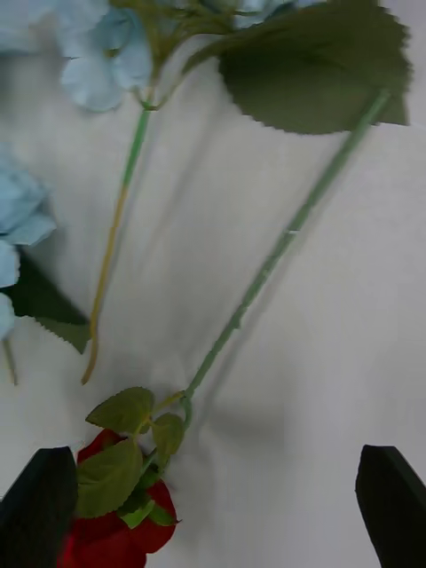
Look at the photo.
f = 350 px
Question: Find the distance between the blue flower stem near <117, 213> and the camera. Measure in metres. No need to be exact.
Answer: The depth is 0.22 m.

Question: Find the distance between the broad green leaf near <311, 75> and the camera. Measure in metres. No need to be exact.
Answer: The depth is 0.17 m.

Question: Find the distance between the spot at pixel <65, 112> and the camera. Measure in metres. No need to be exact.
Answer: The depth is 0.22 m.

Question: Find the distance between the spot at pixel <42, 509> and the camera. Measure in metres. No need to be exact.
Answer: The depth is 0.08 m.

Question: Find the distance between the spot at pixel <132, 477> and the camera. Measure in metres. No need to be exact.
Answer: The depth is 0.22 m.

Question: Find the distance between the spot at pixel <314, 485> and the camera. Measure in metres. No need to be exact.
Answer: The depth is 0.22 m.

